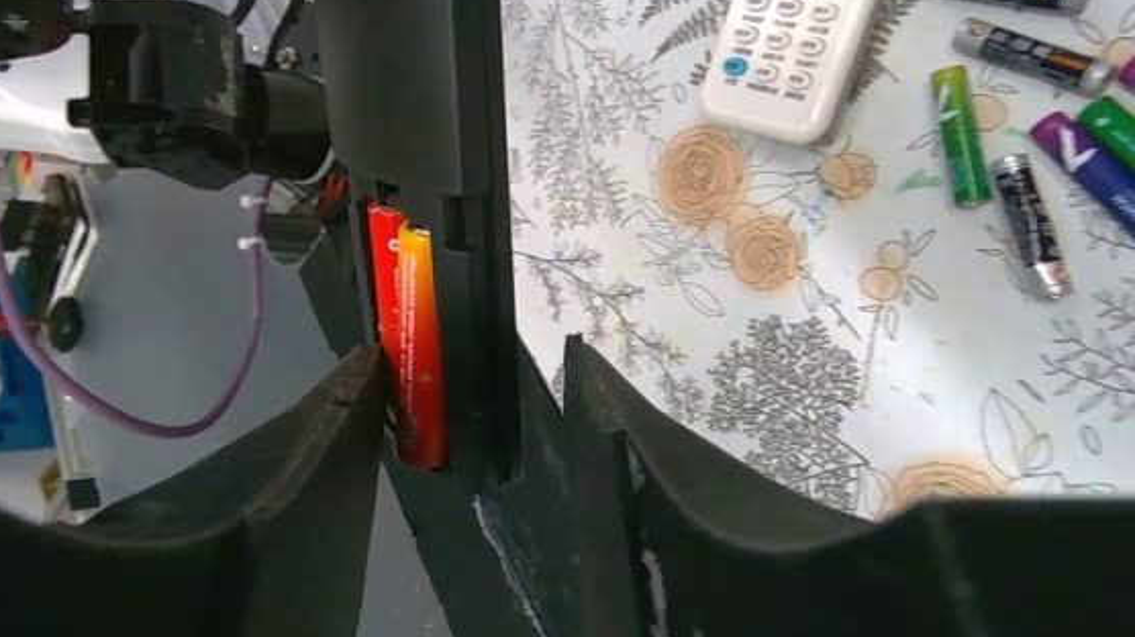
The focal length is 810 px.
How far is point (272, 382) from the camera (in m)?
0.526
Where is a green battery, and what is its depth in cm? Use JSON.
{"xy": [952, 86], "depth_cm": 24.5}
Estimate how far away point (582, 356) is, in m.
0.136
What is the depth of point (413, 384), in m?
0.131
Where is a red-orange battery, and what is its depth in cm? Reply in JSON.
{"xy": [421, 423], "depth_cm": 13.3}
